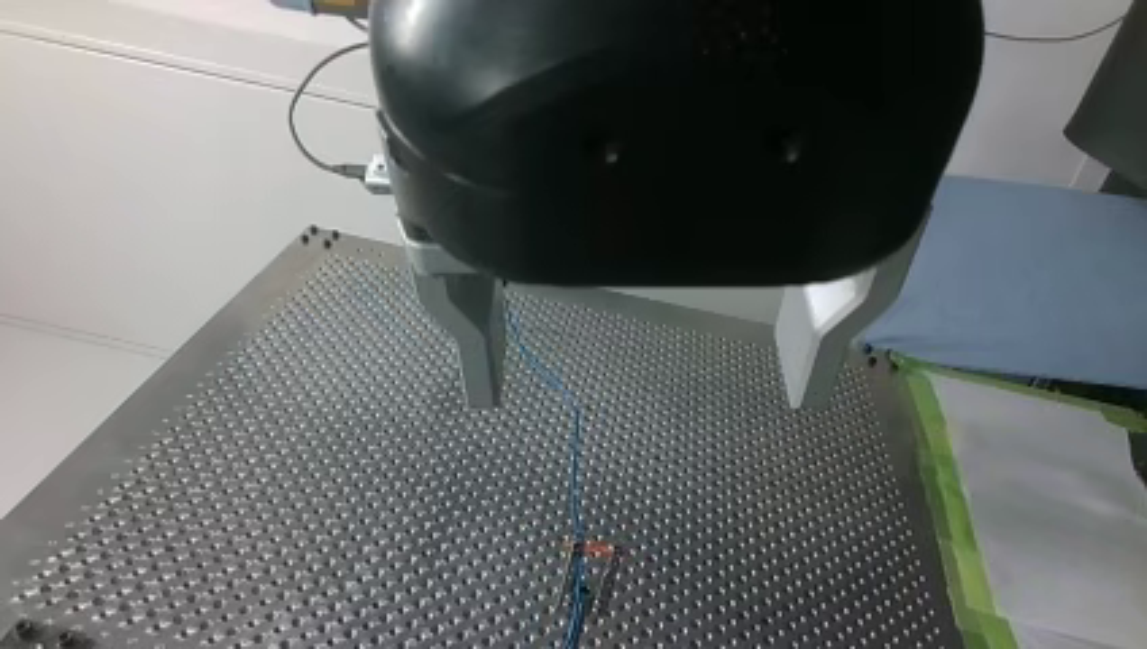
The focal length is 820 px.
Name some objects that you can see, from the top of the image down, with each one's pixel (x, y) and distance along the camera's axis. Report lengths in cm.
- blue cloth: [1021, 279]; 124.3 cm
- blue cable: [545, 374]; 93.6 cm
- white paper sheet: [1053, 490]; 92.2 cm

